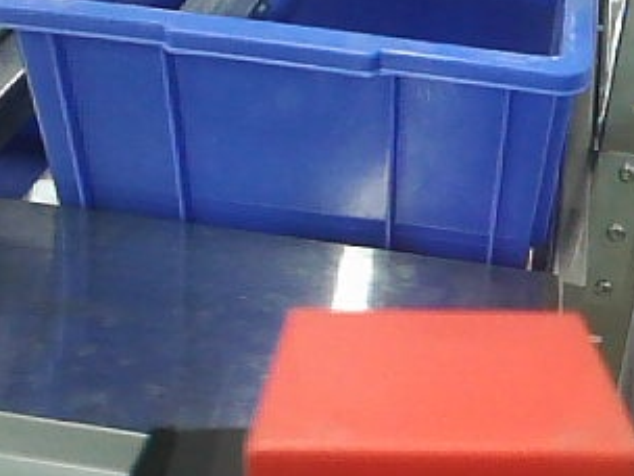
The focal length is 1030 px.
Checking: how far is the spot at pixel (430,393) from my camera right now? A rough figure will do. It's about 89 mm away.
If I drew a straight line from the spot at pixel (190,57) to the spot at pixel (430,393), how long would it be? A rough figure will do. About 538 mm apart.
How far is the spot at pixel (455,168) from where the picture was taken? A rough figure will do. 612 mm from the camera.
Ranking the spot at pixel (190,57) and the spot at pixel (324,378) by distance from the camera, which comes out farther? The farther one is the spot at pixel (190,57).
